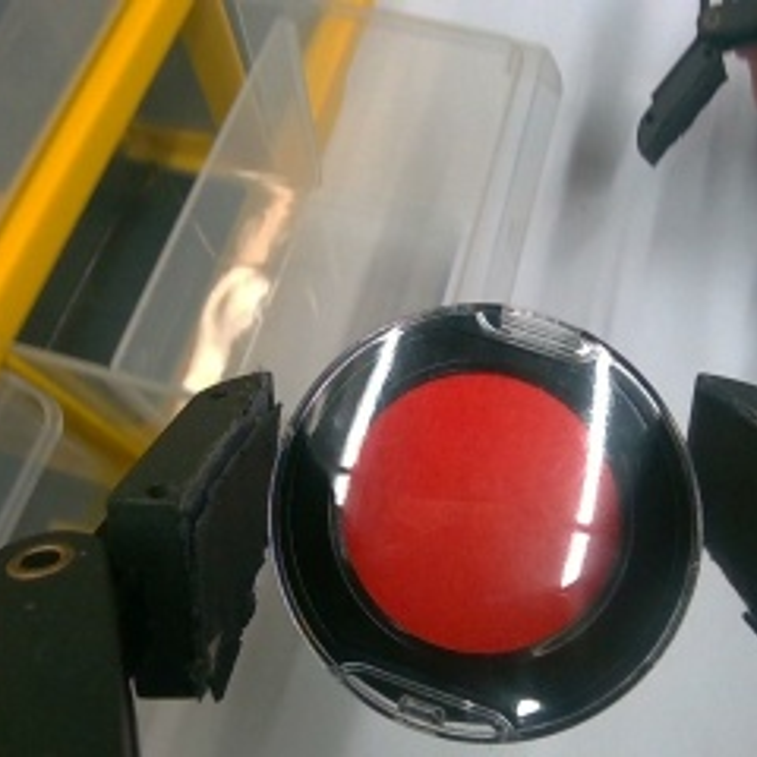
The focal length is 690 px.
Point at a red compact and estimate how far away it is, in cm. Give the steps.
Pixel: (484, 522)
Opposite edges: (331, 368), (639, 676)
Size in the image = sqrt((639 - 331)**2 + (676 - 368)**2) = 436 px
Real size ~ 5.3 cm
Depth = focal length * real size / size in the image = 690 * 5.3 / 436 = 8.4 cm
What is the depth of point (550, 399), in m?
0.089
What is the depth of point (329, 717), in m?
0.212
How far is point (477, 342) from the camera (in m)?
0.092
